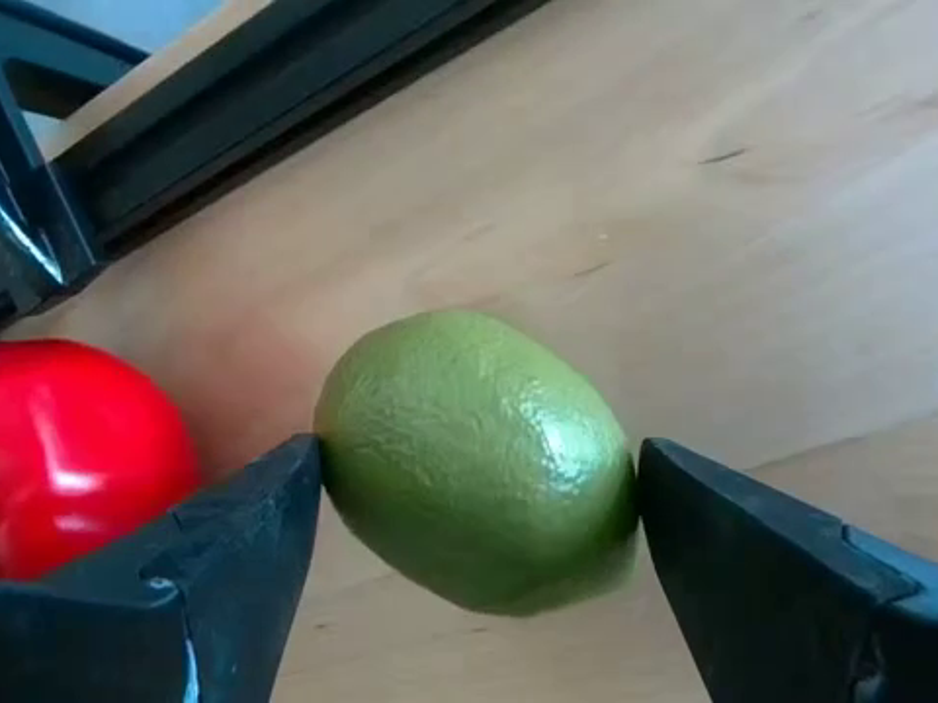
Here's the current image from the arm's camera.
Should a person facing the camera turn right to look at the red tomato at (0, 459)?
Yes.
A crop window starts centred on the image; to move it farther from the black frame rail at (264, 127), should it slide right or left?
Right.
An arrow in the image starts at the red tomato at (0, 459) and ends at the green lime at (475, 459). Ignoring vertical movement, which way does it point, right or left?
Right.
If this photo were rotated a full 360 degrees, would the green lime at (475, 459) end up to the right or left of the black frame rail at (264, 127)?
Right.
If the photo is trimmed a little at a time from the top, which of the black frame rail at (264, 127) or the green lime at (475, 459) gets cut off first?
The black frame rail.
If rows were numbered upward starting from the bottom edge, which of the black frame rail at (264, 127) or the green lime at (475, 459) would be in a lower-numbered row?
The green lime.
